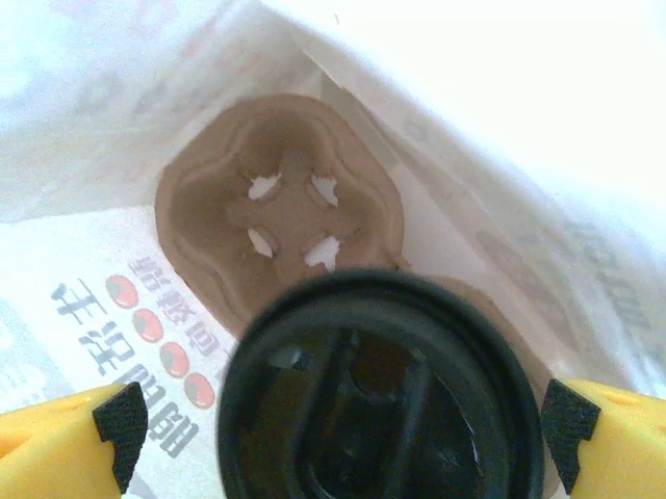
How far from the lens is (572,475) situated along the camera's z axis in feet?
0.268

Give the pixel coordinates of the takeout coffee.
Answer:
[380,395]

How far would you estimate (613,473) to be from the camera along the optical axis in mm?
70

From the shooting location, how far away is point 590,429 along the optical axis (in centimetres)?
7.6

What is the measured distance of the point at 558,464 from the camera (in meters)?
0.087

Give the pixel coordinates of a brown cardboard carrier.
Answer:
(281, 198)

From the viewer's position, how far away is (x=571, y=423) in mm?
81

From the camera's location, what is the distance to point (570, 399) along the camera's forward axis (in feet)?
0.267

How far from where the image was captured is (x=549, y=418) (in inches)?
3.54

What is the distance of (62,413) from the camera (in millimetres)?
75

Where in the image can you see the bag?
(500,135)
